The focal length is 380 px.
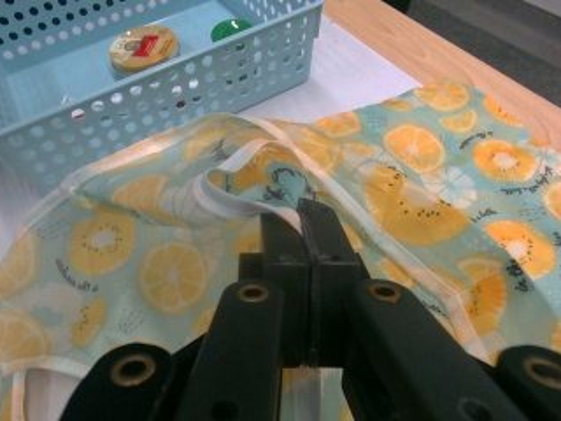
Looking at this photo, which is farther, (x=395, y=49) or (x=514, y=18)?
(x=514, y=18)

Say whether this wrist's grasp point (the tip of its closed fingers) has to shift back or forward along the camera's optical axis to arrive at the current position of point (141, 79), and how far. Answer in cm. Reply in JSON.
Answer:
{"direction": "forward", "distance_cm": 15.6}

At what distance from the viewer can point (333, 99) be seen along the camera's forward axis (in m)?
0.366

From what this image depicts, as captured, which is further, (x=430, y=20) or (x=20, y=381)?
(x=430, y=20)

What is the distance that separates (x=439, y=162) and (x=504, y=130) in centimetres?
6.8

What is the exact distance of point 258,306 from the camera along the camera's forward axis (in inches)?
2.69

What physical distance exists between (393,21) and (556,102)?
3.656 ft

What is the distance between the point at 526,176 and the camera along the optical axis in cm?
30.3

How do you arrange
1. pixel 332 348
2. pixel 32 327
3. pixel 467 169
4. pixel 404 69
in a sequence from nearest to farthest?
1. pixel 332 348
2. pixel 32 327
3. pixel 467 169
4. pixel 404 69

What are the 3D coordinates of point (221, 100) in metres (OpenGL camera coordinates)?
(-0.052, 0.096, -0.332)

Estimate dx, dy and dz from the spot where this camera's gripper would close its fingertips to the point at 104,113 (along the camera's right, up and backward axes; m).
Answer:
(-0.132, 0.078, -0.160)

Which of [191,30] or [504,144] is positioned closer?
[504,144]

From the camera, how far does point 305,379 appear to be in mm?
87

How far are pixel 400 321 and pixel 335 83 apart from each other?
0.345 metres

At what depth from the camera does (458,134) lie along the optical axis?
330 millimetres

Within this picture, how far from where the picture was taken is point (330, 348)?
0.264ft

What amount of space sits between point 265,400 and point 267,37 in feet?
1.002

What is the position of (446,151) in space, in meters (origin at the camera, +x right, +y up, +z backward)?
(0.136, 0.049, -0.320)

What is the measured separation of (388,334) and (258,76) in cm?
30.7

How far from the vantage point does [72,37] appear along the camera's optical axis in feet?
1.329

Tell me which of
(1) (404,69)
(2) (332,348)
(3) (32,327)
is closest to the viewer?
(2) (332,348)

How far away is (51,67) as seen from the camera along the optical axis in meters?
0.398

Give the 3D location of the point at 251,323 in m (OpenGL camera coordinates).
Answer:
(-0.005, -0.019, -0.064)

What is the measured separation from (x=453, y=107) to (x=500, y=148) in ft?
0.176

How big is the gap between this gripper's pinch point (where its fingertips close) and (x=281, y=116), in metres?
0.258

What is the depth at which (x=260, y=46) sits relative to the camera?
0.309 metres

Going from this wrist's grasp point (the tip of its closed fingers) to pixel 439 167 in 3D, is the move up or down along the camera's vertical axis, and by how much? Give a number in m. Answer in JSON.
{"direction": "up", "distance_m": 0.041}
